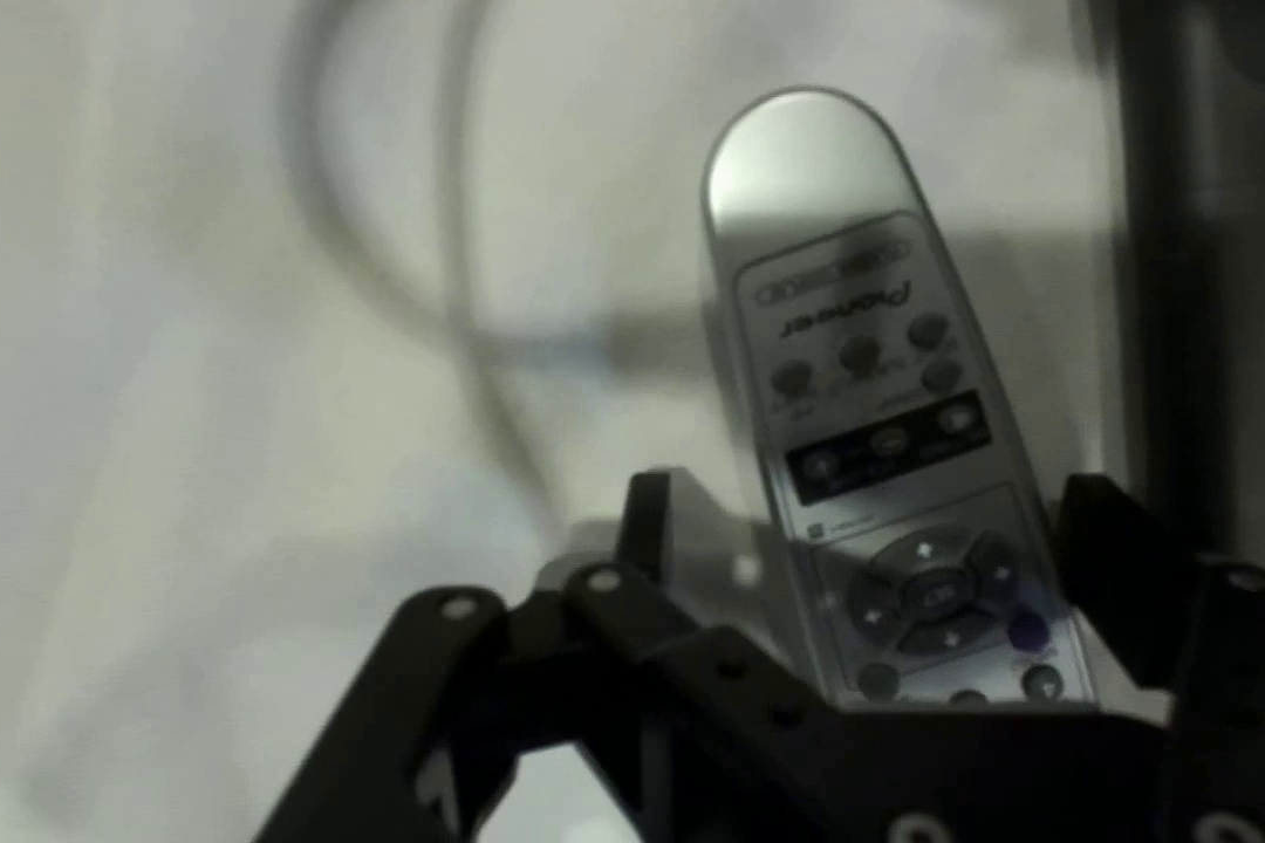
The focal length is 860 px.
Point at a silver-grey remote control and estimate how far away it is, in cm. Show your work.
Pixel: (905, 505)
Edge pixels: (755, 445), (997, 379)
Size in pixels = √((997 - 755)² + (445 - 379)²) = 251 px
Physical size ≈ 4.5 cm
Depth = focal length × physical size / size in pixels = 860 × 4.5 / 251 = 15.4 cm
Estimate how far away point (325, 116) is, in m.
0.160
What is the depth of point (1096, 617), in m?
0.148
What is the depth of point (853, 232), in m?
0.154
